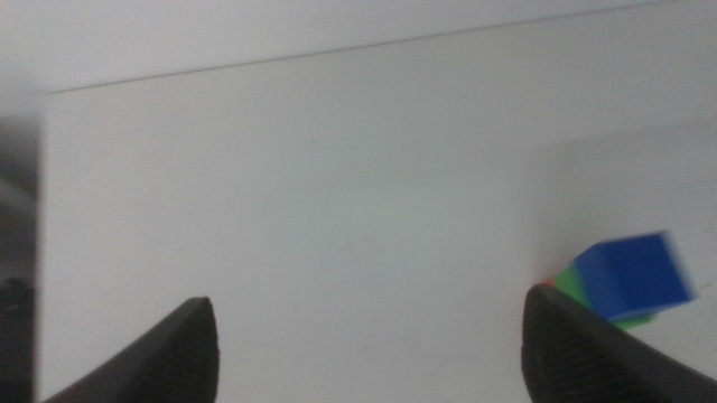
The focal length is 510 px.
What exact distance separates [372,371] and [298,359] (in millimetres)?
69

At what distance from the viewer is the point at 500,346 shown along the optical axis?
475 mm

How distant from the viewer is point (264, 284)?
19.72 inches

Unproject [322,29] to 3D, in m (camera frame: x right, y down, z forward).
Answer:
(-0.040, -0.190, 0.560)

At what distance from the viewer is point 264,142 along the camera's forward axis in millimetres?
565

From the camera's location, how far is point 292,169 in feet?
1.808

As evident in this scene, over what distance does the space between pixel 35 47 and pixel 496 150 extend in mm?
487

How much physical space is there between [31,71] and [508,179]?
517 mm

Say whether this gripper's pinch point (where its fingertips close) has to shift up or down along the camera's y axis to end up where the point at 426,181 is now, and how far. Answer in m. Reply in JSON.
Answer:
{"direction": "up", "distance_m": 0.052}

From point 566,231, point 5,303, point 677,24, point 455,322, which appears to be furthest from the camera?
point 677,24

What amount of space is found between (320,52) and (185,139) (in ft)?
0.607

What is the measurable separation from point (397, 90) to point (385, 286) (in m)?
0.233

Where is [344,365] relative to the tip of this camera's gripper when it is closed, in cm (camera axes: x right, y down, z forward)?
(-1.7, 12.1, 35.2)

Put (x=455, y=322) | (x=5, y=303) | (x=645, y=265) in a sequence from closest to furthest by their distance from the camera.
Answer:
(x=645, y=265) → (x=455, y=322) → (x=5, y=303)

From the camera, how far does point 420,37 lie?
0.618 meters

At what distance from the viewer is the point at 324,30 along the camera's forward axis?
563 mm

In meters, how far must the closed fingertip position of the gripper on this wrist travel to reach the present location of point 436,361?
0.378

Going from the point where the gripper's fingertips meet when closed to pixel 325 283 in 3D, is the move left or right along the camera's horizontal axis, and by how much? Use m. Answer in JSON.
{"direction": "left", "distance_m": 0.036}

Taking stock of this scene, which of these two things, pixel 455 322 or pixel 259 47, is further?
pixel 259 47

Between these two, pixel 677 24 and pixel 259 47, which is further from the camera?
pixel 677 24

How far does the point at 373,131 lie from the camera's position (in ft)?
1.870

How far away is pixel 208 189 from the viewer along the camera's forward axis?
1.778 ft

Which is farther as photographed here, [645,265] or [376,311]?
[376,311]

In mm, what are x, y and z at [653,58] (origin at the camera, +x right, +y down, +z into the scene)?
(351, -170, 605)

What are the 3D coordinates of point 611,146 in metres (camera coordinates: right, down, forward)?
(0.277, -0.061, 0.559)

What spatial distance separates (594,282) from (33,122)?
63.7 centimetres

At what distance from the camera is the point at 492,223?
20.64 inches
